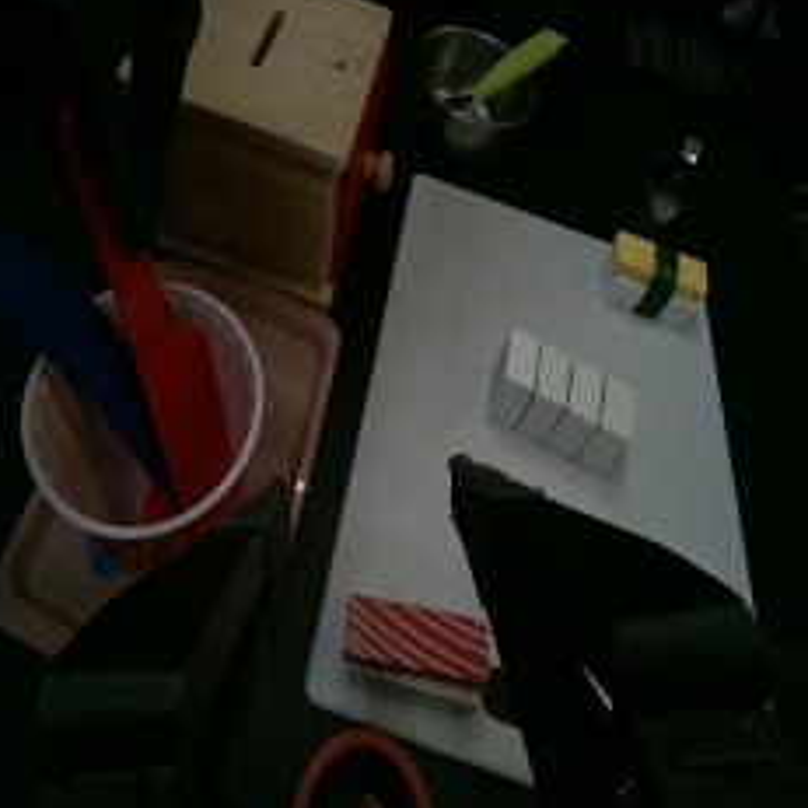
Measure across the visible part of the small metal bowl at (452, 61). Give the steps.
True size ≈ 12.2 cm
Edges: (458, 25), (499, 148)
Size in pixels = sqrt((499 - 458)^2 + (148 - 25)^2) = 130 px
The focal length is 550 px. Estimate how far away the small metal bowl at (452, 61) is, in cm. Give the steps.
Distance from the camera = focal length * true size / size in pixels = 550 * 12.2 / 130 = 51.6 cm
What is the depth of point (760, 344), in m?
0.48
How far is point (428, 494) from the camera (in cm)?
36.2
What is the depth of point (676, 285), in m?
0.44
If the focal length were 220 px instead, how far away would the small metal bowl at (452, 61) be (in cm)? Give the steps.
Distance from the camera = focal length * true size / size in pixels = 220 * 12.2 / 130 = 20.6 cm
